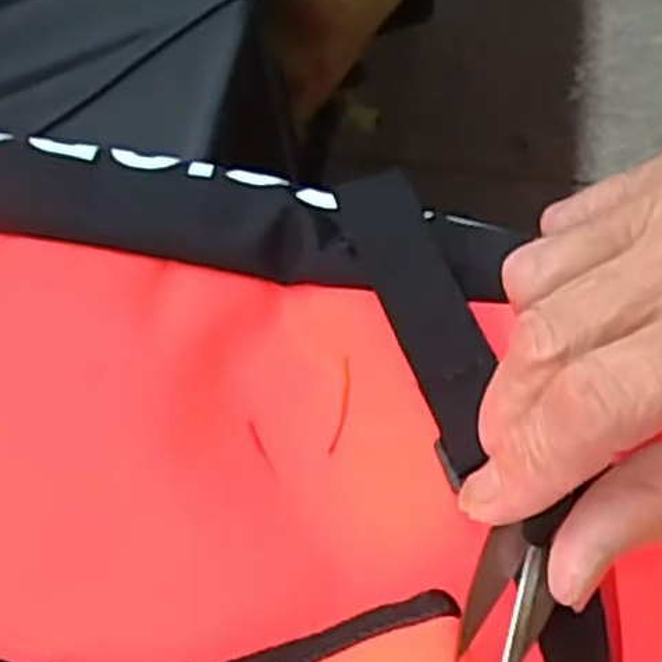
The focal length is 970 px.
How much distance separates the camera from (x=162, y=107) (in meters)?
0.399

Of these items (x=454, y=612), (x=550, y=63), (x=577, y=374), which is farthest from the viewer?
(x=550, y=63)

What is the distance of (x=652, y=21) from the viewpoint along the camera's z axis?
1390mm

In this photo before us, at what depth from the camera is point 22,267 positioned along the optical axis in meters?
0.338

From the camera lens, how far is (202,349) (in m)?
0.331

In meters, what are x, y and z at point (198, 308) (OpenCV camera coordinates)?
(-0.045, -0.008, 0.338)

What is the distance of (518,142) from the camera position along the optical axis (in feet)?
4.180

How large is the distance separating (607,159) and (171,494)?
1.102m

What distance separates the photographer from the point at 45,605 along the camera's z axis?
290mm

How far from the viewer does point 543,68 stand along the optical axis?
51.66 inches

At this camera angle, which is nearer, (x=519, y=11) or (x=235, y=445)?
(x=235, y=445)

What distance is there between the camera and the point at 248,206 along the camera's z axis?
0.352 m

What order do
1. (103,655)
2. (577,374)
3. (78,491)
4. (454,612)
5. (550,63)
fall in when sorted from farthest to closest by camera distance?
(550,63), (78,491), (103,655), (454,612), (577,374)

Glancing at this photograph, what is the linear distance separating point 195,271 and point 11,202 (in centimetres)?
6.9

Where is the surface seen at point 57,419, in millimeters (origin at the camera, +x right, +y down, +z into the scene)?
(-87, 27, 321)

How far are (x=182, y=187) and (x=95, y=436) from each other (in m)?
0.096

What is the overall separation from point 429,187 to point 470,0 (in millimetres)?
322

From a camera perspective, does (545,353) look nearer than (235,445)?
Yes

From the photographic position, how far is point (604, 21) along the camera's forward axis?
4.554ft

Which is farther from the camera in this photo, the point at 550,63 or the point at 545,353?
the point at 550,63

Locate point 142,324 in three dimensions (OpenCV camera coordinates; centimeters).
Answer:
(-6.3, -0.3, 33.5)

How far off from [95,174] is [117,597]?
0.492 feet

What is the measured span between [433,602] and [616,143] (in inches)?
45.53
